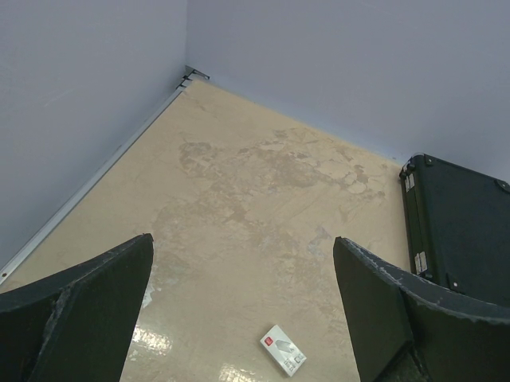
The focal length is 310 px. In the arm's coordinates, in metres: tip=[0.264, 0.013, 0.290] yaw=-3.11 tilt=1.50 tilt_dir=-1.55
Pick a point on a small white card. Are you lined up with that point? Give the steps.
Small white card: at (275, 341)
Spot straight below the gripper: (200, 356)
Error right in the image ≈ 0.088 m
Error up in the image ≈ 0.017 m
Image right, in the arm's axes = (cos(yaw), sin(yaw)) = (cos(-3.11), sin(-3.11)) = (-1.000, -0.032)
Image up, in the arm's axes = (-sin(yaw), cos(yaw)) = (0.032, -1.000)
Move = error right · image right + error up · image up = 0.088 · (-1.000, -0.032) + 0.017 · (0.032, -1.000) = (-0.087, -0.020) m
Target = tip + move = (0.264, 0.013) + (-0.087, -0.020) = (0.177, -0.007) m
Length of the move = √((-0.087)² + (-0.020)²) = 0.089 m
Lined up (within 0.02 m)? 0.089 ≥ 0.02, so no
